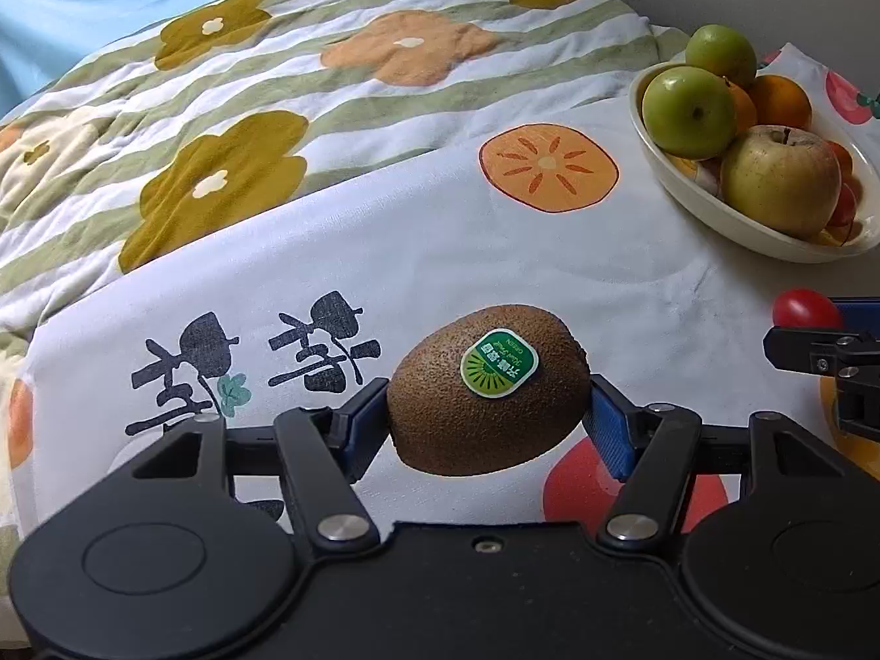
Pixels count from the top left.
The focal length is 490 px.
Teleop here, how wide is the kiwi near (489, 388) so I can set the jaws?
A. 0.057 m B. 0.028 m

A

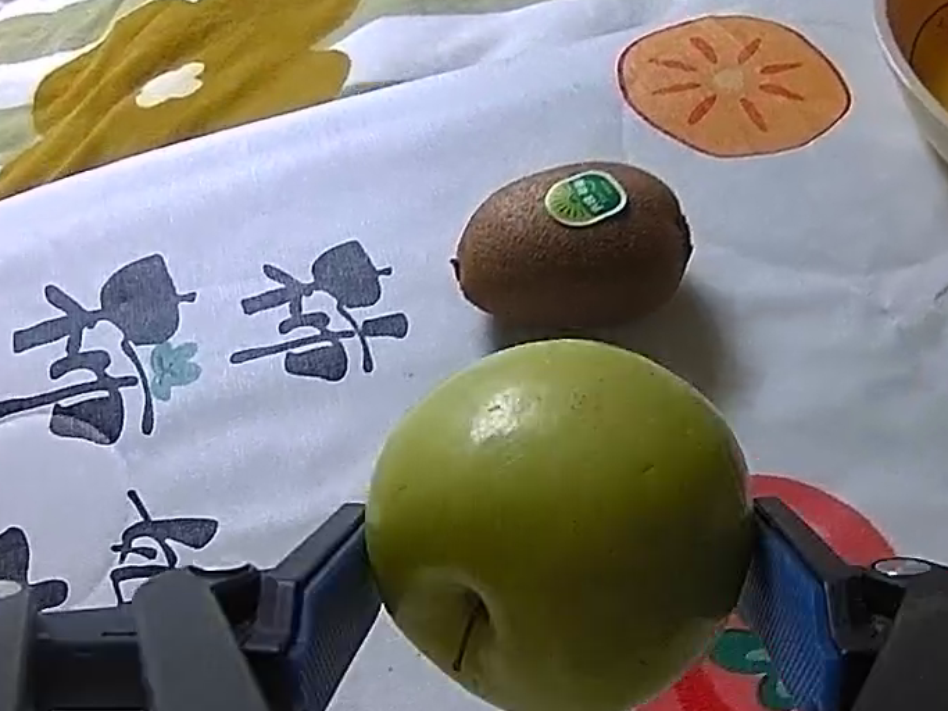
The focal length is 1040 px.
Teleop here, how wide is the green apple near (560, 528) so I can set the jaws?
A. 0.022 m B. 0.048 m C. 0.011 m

B

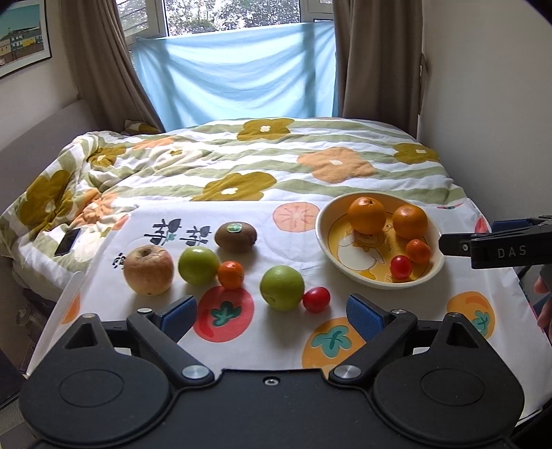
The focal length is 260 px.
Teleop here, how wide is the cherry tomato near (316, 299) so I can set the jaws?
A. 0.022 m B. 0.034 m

B

